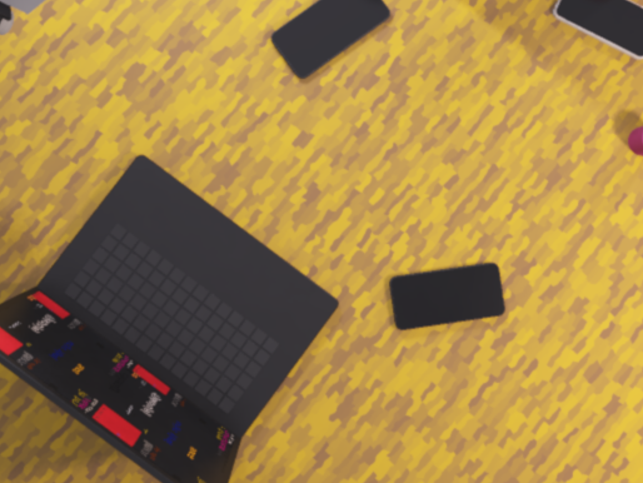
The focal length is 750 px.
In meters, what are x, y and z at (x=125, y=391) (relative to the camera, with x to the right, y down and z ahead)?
(-0.228, 0.174, 0.884)

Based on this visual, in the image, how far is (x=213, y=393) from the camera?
0.983m

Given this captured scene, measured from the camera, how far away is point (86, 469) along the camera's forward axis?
98.4 centimetres

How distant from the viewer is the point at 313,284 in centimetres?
99.3

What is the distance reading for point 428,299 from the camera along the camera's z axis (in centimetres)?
101.0

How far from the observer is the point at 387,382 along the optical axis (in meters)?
1.015

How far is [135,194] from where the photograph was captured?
974 mm

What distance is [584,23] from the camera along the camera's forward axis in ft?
3.361

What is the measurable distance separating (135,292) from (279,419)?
25.2 centimetres

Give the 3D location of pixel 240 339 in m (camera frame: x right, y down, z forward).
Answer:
(-0.105, 0.127, 0.985)

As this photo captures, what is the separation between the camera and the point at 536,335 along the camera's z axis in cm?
103.0

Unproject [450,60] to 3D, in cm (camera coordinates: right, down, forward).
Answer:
(17.7, -24.7, 101.8)

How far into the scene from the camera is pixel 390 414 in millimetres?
1015
